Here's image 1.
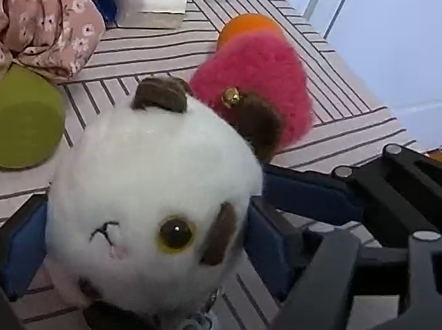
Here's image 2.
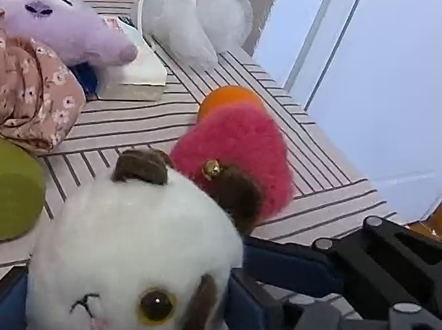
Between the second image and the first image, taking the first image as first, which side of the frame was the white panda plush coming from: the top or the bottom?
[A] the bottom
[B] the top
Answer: B
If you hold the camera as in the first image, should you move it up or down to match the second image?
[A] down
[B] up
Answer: B
